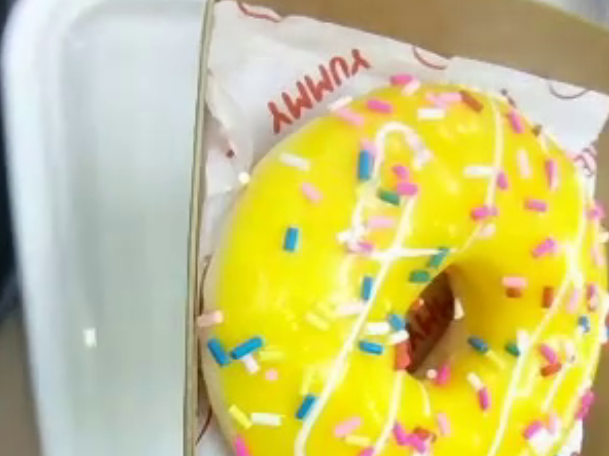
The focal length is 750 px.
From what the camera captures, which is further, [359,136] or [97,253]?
[97,253]

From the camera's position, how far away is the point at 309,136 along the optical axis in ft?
0.411

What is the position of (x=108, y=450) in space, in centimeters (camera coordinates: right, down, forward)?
(-7.1, 8.0, 25.4)

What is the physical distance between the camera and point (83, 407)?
0.770 ft

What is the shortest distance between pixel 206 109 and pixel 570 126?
0.303 ft

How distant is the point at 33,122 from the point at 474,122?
0.150 meters

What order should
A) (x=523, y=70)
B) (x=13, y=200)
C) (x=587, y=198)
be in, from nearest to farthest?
(x=587, y=198), (x=523, y=70), (x=13, y=200)

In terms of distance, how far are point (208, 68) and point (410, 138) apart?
40mm

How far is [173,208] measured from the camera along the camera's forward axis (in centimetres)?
26.7

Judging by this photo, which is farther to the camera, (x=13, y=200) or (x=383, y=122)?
(x=13, y=200)

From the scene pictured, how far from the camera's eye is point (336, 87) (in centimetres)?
15.0

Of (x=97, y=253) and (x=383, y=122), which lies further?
(x=97, y=253)

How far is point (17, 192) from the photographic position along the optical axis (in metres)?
0.224

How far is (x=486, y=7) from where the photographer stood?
14.8 cm

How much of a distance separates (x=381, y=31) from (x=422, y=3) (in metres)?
0.011

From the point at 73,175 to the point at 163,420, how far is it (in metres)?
0.097

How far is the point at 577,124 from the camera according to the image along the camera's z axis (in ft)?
0.583

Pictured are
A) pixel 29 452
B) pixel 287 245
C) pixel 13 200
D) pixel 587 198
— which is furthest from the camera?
pixel 29 452

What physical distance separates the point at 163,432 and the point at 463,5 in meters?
0.191

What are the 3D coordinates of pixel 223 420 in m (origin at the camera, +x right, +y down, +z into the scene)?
(-0.014, 0.034, 0.127)

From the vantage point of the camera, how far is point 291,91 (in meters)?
0.146

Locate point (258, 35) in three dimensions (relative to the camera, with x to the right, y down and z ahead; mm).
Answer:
(-9, -38, 144)

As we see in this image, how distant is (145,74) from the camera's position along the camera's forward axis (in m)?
0.260
